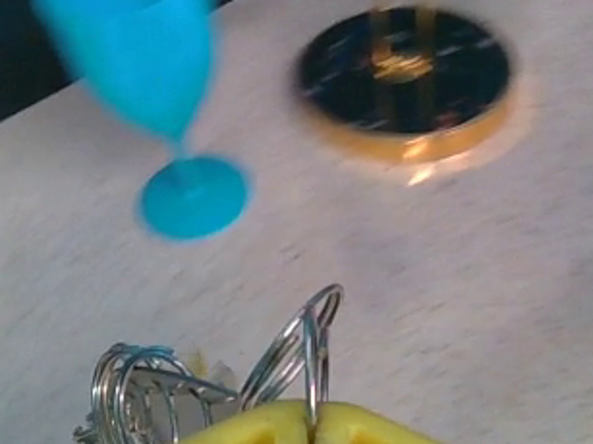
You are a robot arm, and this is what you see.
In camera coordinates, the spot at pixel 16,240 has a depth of 19 inches.
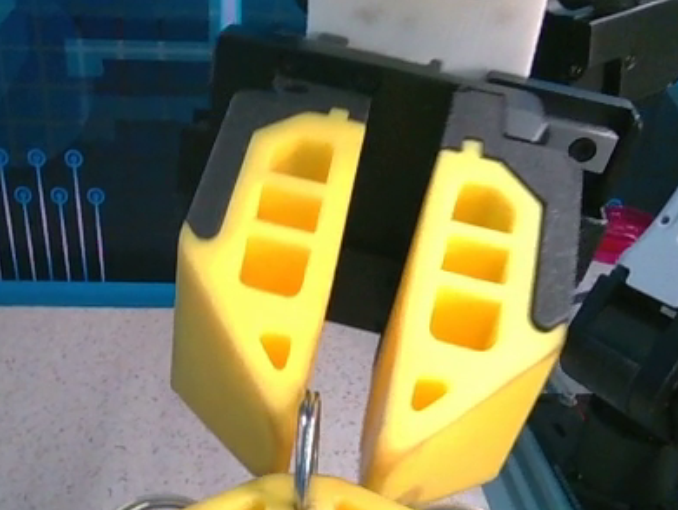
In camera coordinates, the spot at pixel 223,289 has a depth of 4 inches.
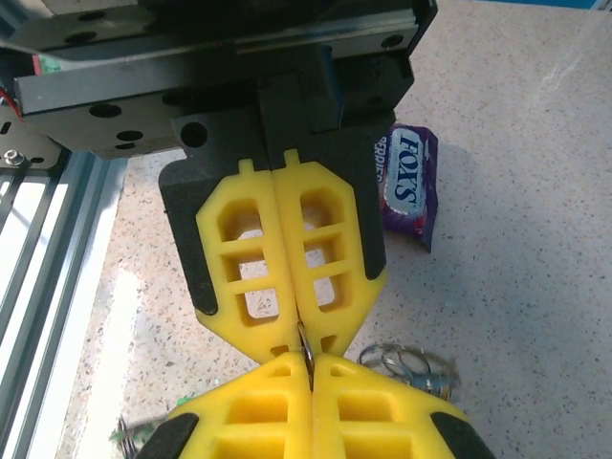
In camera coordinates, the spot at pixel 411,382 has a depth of 11 inches.
